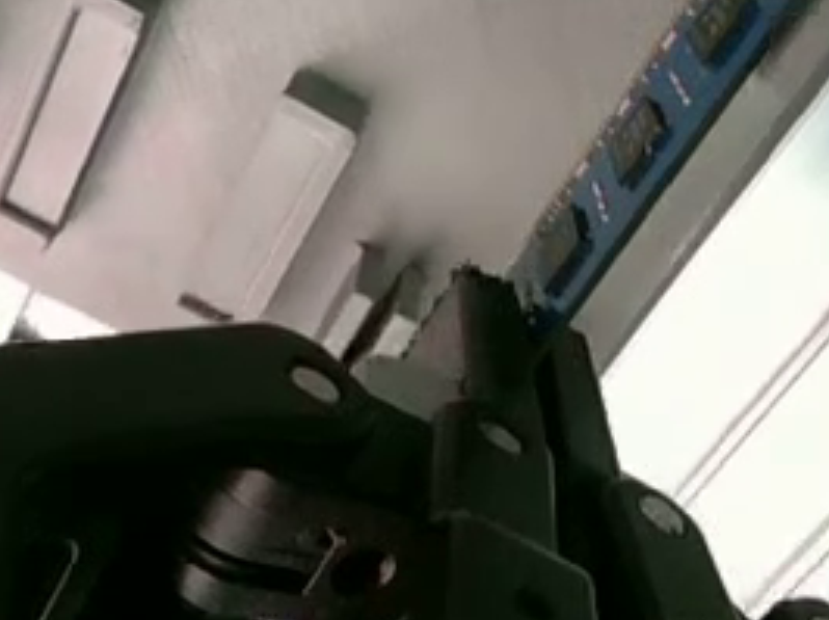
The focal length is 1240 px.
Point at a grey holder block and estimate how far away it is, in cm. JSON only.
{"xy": [104, 14], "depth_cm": 23.8}
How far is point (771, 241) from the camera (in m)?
0.272
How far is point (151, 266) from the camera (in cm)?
27.8
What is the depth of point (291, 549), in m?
0.114
